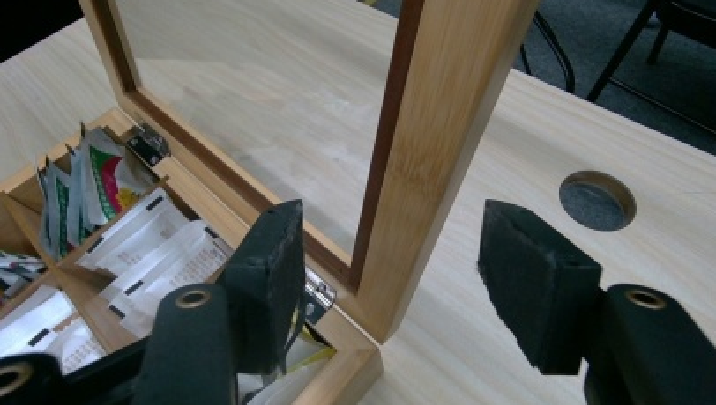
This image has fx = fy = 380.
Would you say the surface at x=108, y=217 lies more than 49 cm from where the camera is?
No.
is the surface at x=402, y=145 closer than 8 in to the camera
Yes.
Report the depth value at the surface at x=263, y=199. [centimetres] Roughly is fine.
18 cm.
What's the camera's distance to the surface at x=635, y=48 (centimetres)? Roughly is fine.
119 cm.
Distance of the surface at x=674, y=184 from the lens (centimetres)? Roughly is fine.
27 cm.
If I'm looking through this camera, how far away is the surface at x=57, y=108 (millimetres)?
365 mm.
